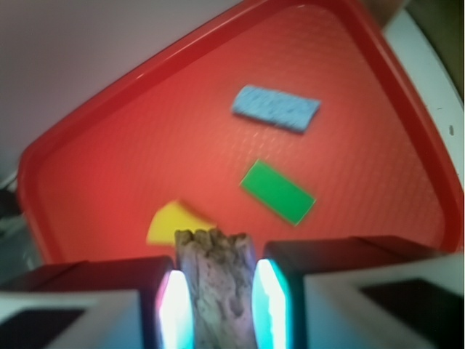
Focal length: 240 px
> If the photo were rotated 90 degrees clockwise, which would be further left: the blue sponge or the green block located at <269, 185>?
The green block.
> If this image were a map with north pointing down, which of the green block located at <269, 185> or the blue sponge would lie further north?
The green block.
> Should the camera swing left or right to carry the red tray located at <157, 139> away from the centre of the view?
Right.
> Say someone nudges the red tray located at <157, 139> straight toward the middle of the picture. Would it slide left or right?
Right.
